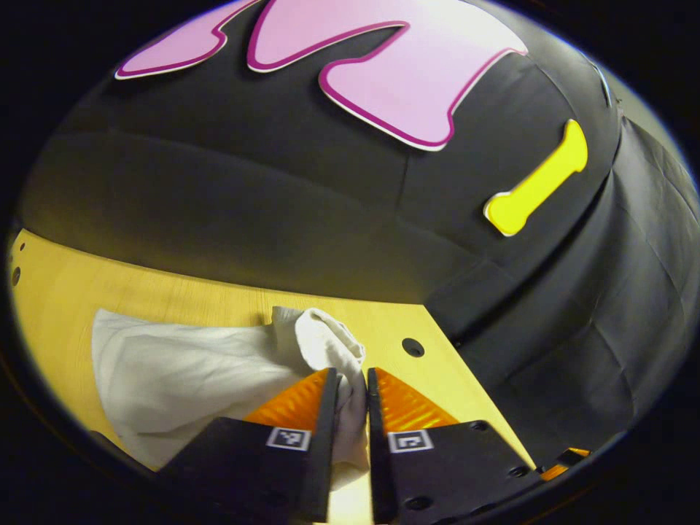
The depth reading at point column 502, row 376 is 58 cm.
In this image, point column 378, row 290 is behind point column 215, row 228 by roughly 20 cm.
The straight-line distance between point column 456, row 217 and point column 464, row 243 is 8 cm.
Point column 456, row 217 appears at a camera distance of 29 cm.
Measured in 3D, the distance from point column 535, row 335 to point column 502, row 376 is 20 cm.
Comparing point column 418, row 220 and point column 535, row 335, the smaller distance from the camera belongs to point column 418, row 220.
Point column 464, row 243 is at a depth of 34 cm.
